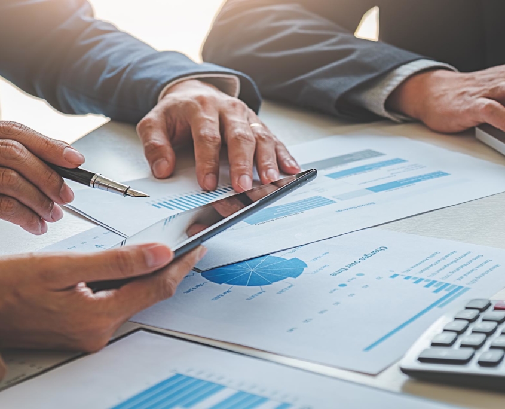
**Question:** How far does the camera sit from the tablet device near [210, 219]? Use inches.
**Answer:** 24.4 in.

**Question:** I'd like the distance from the camera to the spot at [348, 329]. Use inches.
**Answer:** 22.5 in.

**Question:** How far back from the lens is the white shirt cuff near [389, 84]? Use inches.
**Answer:** 39.6 in.

**Question:** From where the camera sits, does the spot at [288, 283] lie nearer than the spot at [115, 164]? Write 1 for yes and 0 for no.
**Answer:** 1

**Question:** Find the distance between the spot at [14, 339] and the camera. Use inches.
**Answer:** 22.6 in.

**Question:** If I drew a straight line from the tablet device near [210, 219] to the white shirt cuff near [389, 84], how long would it be? Use inches.
**Answer:** 17.8 in.

